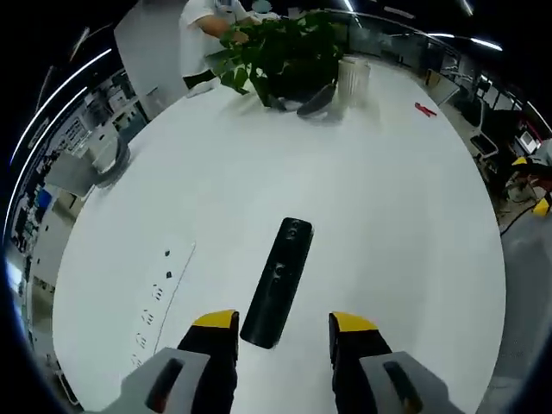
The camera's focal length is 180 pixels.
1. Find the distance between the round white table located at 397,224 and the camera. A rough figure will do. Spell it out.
twenty-two centimetres
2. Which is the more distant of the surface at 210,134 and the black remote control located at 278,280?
the surface at 210,134
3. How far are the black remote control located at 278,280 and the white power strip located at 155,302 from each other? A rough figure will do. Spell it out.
eighteen centimetres
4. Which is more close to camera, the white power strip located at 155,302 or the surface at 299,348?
the surface at 299,348
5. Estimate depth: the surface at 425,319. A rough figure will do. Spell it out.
fifteen centimetres
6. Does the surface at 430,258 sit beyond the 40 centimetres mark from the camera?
no
